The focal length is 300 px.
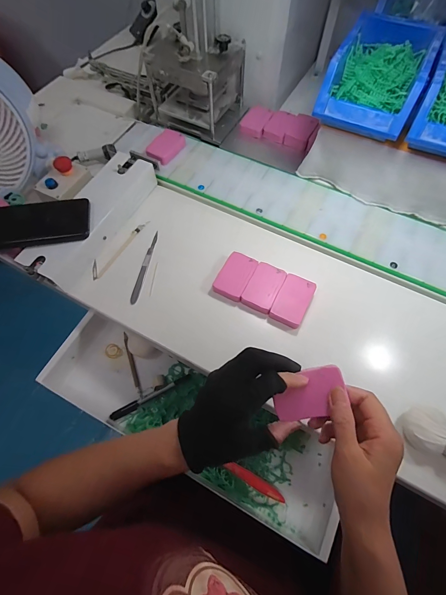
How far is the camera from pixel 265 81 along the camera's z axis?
59.3 cm

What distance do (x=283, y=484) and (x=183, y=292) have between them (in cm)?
31.9

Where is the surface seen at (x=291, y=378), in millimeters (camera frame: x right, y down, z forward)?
(65, 77, 281)

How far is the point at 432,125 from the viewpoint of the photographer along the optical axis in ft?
1.292

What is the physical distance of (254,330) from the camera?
0.439 meters

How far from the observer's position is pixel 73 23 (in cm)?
114.1

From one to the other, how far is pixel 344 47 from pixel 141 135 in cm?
40.2

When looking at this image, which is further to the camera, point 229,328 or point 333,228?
point 333,228

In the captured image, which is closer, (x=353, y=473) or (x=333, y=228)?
(x=353, y=473)

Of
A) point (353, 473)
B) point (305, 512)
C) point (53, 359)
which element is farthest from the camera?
point (53, 359)

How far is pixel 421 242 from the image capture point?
48.3 cm

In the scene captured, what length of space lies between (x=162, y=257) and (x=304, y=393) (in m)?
0.301

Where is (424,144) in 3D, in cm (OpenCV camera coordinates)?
(27.2, -20.7, 40.3)

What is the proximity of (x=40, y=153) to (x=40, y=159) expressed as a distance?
0.034 feet

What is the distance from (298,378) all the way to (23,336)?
152.9cm

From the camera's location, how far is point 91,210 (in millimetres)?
468

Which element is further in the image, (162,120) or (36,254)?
(162,120)

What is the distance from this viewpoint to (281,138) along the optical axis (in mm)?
587

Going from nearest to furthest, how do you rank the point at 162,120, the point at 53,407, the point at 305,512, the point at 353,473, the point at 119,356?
1. the point at 353,473
2. the point at 305,512
3. the point at 119,356
4. the point at 162,120
5. the point at 53,407

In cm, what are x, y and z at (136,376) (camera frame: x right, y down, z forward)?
(-14.8, 13.6, 51.2)

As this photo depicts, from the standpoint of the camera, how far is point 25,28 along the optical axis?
1146 mm

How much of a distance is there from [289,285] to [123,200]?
30.0 centimetres

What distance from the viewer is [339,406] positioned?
272 mm
